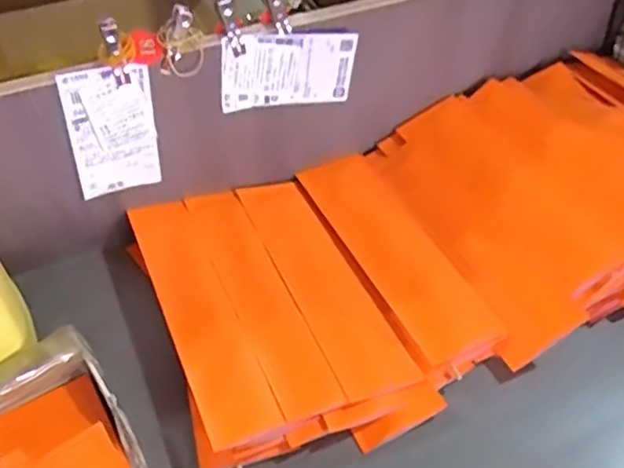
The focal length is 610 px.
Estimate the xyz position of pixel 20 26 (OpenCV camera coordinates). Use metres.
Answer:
(-0.396, -0.282, 0.833)

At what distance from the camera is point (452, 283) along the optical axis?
1.959ft

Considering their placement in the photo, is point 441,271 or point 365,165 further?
point 365,165

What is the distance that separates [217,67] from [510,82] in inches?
14.18

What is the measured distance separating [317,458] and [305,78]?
0.350 metres

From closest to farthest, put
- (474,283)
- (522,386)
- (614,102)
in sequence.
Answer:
1. (522,386)
2. (474,283)
3. (614,102)

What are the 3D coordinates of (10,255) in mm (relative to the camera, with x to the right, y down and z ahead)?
(-298, 21, 606)

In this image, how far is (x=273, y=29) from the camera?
1.840 ft

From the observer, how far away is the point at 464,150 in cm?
66.7

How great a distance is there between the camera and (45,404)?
19.64 inches

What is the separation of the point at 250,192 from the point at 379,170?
14.5 cm

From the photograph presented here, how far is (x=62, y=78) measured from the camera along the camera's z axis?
506 mm

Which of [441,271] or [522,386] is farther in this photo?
[441,271]

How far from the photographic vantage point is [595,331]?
570mm

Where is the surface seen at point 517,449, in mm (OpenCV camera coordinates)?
(166, 175, 496)

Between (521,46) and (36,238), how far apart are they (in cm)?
57.5

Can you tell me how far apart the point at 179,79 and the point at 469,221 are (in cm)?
31.8

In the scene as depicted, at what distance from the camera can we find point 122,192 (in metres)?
0.609

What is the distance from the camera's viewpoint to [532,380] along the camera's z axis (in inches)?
21.19

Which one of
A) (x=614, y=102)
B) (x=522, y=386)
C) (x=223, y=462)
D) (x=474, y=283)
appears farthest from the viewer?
(x=614, y=102)

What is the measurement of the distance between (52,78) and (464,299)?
0.413m

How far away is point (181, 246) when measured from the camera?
0.591 meters

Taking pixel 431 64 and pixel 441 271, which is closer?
pixel 441 271
